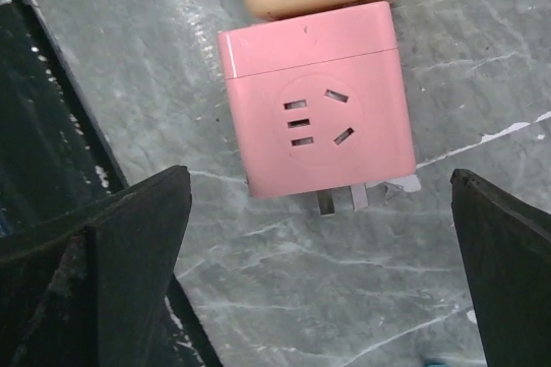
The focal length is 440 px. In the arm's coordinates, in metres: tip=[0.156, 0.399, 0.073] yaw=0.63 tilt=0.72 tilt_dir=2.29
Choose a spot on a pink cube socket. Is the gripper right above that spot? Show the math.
Pink cube socket: pixel (310, 66)
Where the gripper would land: (318, 175)
Gap right in the image ≈ -0.003 m
Gap up in the image ≈ 0.037 m
Image right, in the arm's axes = (cos(yaw), sin(yaw)) = (cos(0.63), sin(0.63)) = (0.808, 0.589)
Image up, in the arm's axes = (-sin(yaw), cos(yaw)) = (-0.589, 0.808)
Move = gap right × image right + gap up × image up = -0.003 × (0.808, 0.589) + 0.037 × (-0.589, 0.808) = (-0.024, 0.028) m
New position = tip + move = (0.156, 0.399) + (-0.024, 0.028) = (0.132, 0.427) m
Length of the move = √((-0.024)² + 0.028²) = 0.037 m
Lined up (within 0.02 m)? 0.037 ≥ 0.02, so no
